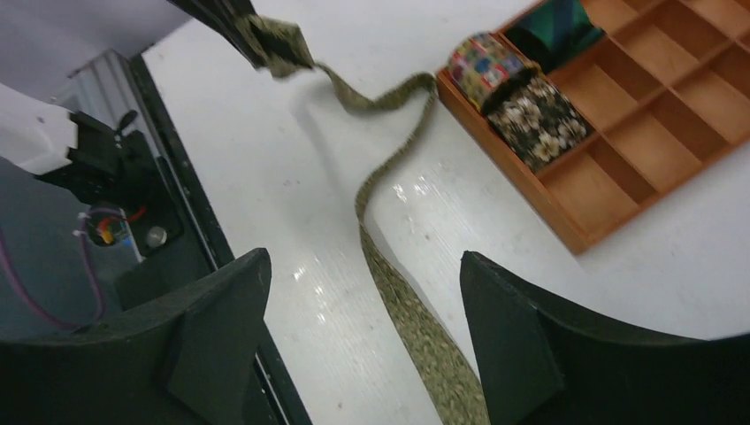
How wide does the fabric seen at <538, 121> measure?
7.3 cm, roughly.

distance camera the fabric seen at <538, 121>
I'd say 39.6 cm.

